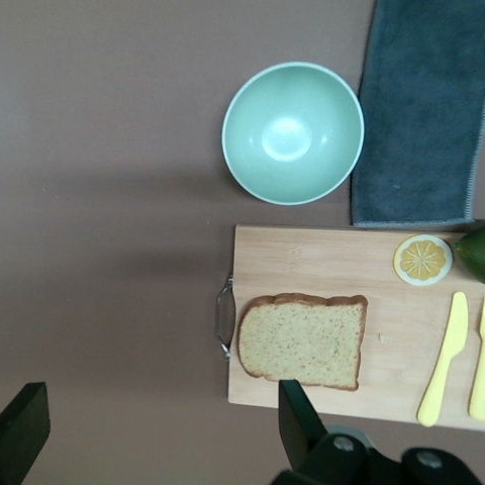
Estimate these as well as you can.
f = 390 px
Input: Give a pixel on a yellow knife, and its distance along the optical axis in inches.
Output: 444,358, 17.7 in
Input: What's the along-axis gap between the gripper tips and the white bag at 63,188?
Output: not found
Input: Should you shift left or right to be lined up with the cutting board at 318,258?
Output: right
